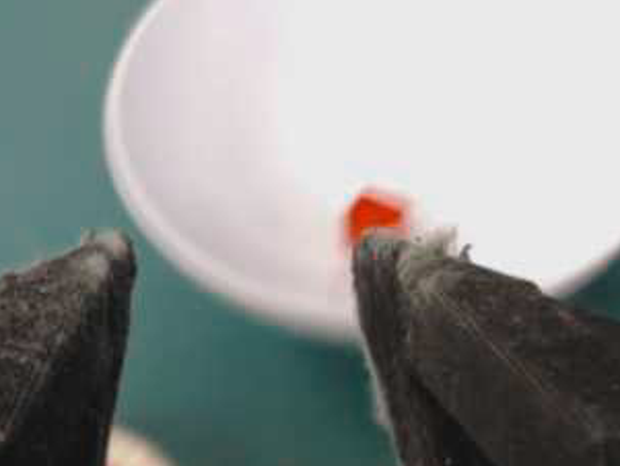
Can you estimate how far the surface at (334,97) is from the block at (375,213)? Reply in plain English.
Answer: The distance is about 2.3 in.
Looking at this photo, what's the depth of the surface at (56,3)? Reply in plain English.
Answer: The depth is 19.5 in.
How far from the camera would you say the block at (375,213) is? Reply in plain English.
Answer: The depth is 15.2 in.
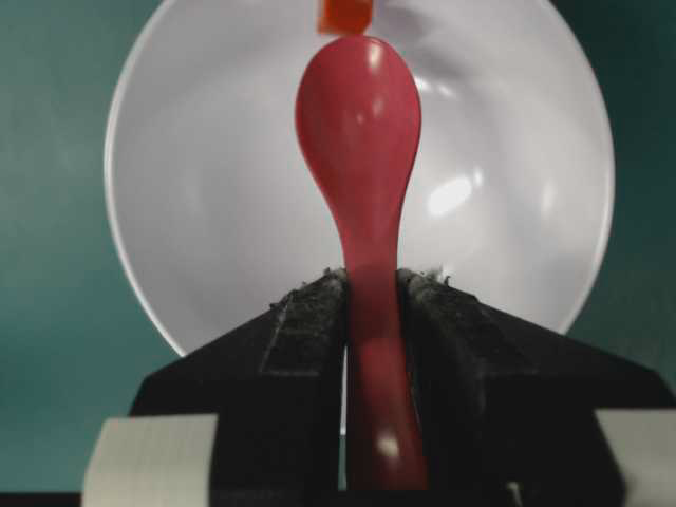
Can you estimate how far the tiny red block at (348,16) is from the white bowl at (212,190)? Reply in plain English.
Answer: The distance is about 3.1 in.
Looking at this photo, what's the depth of the tiny red block at (348,16)? Reply in plain English.
Answer: The depth is 9.2 in.
How far from the camera would you say the surface at (89,63) is? Reply in plain English.
Answer: The depth is 11.6 in.
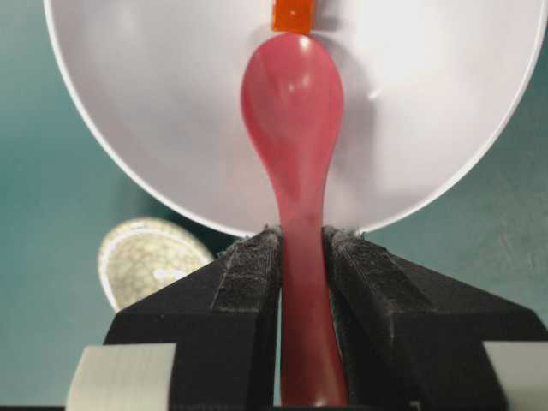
Can you estimate how far the red block at (294,14) is from the bowl at (444,128)? Reply in plain English.
Answer: The distance is about 2.7 in.
Looking at this photo, what's the depth of the surface at (31,209)? Reply in plain English.
Answer: The depth is 12.1 in.
How far from the camera would you say the red block at (294,14) is? Reply in plain English.
Answer: The depth is 8.0 in.
